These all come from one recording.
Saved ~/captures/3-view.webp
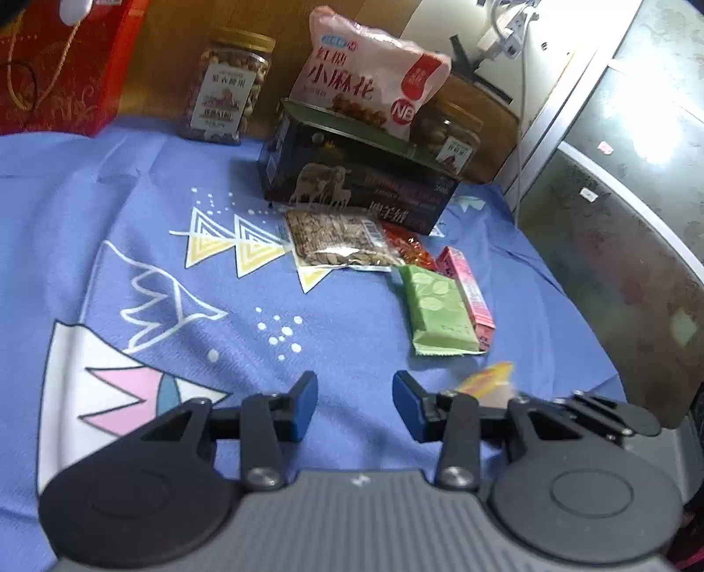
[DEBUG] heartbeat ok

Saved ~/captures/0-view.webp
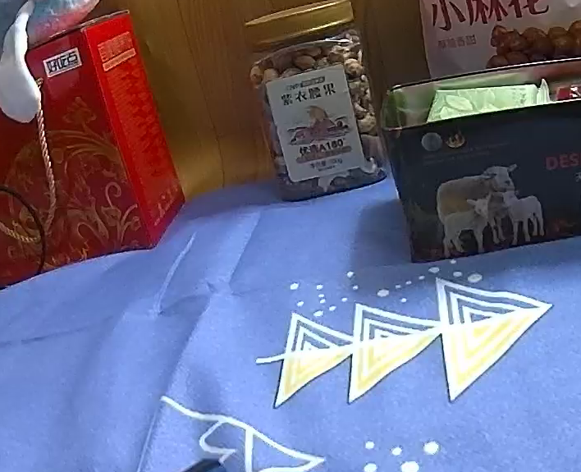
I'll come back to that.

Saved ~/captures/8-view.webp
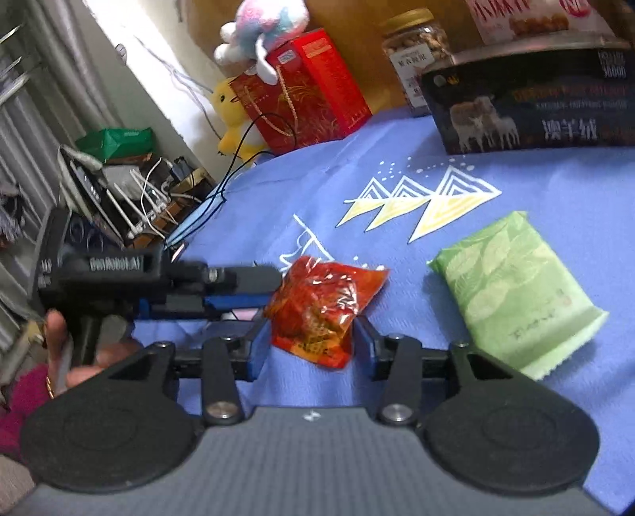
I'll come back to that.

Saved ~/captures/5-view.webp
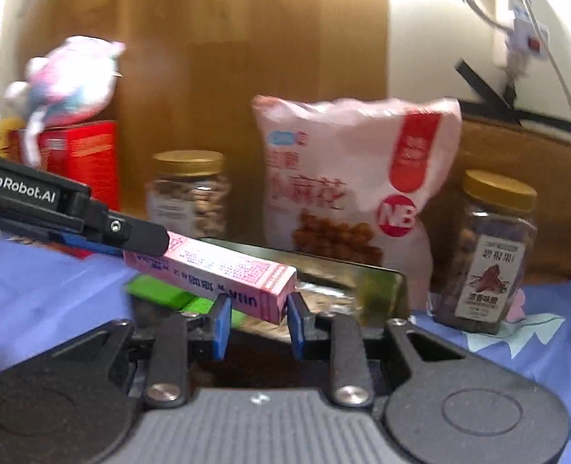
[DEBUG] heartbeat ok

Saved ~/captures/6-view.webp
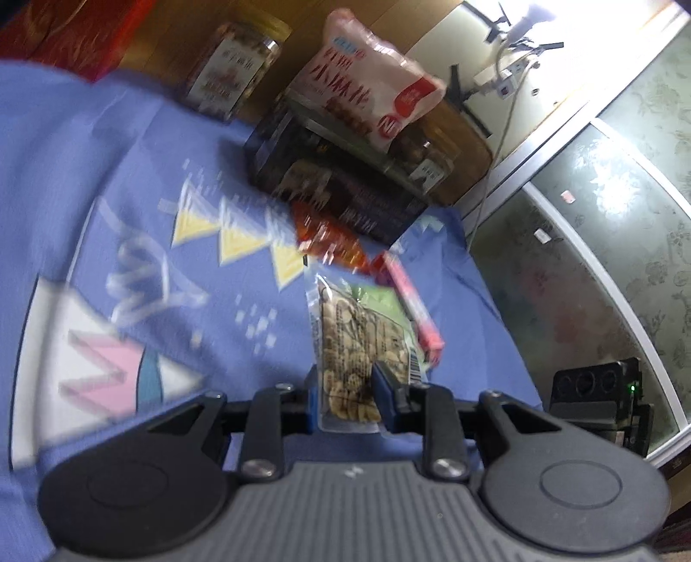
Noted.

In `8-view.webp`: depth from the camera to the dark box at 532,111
15.7 centimeters

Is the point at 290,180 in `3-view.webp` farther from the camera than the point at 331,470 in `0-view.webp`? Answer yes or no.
yes

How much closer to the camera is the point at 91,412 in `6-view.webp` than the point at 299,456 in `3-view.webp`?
4.7 centimeters

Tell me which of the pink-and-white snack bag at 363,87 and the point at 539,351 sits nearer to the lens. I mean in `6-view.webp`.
the pink-and-white snack bag at 363,87

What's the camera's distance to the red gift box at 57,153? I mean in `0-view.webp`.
48.1 centimeters

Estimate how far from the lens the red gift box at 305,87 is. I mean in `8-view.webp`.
42.8 centimeters

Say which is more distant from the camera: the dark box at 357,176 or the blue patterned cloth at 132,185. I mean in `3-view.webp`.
the dark box

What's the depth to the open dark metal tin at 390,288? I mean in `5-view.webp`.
27.4 centimeters

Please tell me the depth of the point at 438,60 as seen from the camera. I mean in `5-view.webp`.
31.8 centimeters

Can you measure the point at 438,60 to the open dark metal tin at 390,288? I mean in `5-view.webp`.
28.2 centimeters

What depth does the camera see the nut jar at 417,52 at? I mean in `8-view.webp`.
30.8 centimeters

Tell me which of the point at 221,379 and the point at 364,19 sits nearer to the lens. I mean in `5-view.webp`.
the point at 221,379

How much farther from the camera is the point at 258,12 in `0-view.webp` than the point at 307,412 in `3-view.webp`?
43.3 centimeters

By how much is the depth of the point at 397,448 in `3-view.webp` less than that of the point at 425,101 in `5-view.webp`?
17.9 centimeters

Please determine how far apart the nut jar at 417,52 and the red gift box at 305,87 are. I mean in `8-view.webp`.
19.3 centimeters

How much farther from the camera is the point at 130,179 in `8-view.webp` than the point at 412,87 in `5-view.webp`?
42.7 centimeters

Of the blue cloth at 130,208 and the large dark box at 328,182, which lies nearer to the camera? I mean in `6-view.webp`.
the blue cloth

